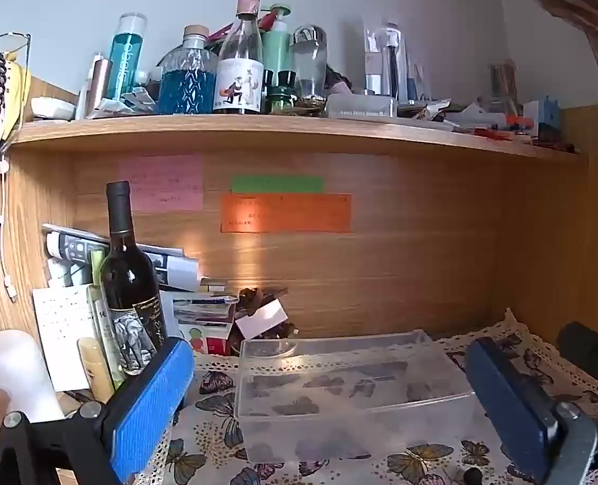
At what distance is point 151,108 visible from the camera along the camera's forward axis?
30.2 centimetres

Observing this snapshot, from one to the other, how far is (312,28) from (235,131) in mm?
207

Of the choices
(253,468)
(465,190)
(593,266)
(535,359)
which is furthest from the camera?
(465,190)

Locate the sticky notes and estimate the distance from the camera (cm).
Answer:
(285, 213), 51.5 cm

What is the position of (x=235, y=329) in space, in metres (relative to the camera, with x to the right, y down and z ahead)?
(-0.094, 0.126, 0.463)

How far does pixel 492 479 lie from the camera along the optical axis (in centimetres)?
22.5

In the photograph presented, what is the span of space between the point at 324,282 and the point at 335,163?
0.196m

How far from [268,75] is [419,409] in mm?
411

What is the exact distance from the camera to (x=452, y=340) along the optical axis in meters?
0.519

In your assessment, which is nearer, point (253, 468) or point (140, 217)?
point (253, 468)

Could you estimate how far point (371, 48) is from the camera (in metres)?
0.438

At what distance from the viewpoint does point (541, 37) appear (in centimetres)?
41.0

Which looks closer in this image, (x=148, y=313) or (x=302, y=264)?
(x=148, y=313)

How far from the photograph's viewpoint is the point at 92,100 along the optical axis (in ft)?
0.932

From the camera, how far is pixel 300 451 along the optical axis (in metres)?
0.283

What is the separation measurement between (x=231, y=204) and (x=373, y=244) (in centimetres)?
24.3

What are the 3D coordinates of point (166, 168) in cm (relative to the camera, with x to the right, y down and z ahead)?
(-20.8, -11.5, 47.3)

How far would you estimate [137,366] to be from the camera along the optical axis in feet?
1.065
